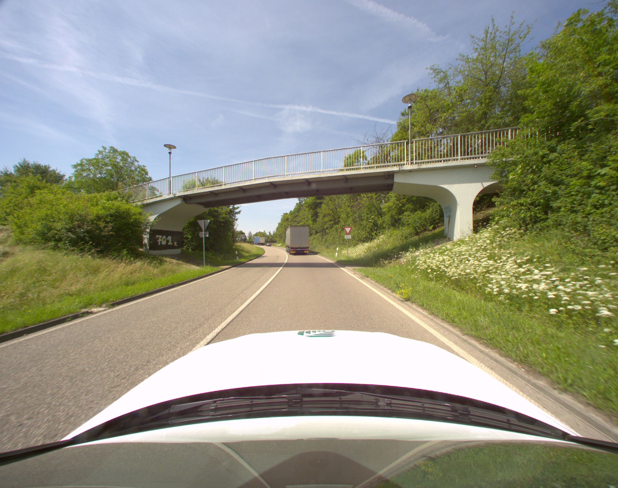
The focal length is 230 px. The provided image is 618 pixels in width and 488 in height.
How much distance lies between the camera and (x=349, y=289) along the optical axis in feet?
25.2

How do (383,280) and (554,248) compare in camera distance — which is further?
(383,280)

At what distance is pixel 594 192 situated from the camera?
5532mm

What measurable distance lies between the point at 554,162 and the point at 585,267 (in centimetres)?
422

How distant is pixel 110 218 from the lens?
1205cm

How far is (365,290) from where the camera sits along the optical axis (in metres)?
7.37

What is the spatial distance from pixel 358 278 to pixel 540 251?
566 centimetres

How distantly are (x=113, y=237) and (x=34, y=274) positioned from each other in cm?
517

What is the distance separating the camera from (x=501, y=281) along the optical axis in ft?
16.4

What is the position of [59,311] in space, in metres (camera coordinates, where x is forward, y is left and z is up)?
(5.30, 5.81, -1.55)

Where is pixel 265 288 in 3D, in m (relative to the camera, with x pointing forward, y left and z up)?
(7.96, 1.66, -1.57)

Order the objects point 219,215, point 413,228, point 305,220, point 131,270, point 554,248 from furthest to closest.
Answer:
point 305,220 > point 219,215 > point 413,228 > point 131,270 > point 554,248

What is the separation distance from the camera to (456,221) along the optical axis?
38.5 ft

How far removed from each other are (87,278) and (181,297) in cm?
420

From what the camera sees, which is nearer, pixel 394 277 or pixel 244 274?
pixel 394 277

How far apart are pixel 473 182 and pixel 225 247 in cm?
2619

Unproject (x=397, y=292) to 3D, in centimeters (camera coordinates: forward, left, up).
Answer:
(605, -220, -128)

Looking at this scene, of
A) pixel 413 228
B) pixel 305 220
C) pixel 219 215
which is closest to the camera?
pixel 413 228

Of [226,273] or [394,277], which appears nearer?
[394,277]

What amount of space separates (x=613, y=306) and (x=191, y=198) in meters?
19.2

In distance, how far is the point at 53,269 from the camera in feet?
26.2

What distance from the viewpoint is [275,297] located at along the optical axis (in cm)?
666

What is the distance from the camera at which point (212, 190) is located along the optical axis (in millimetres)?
15290
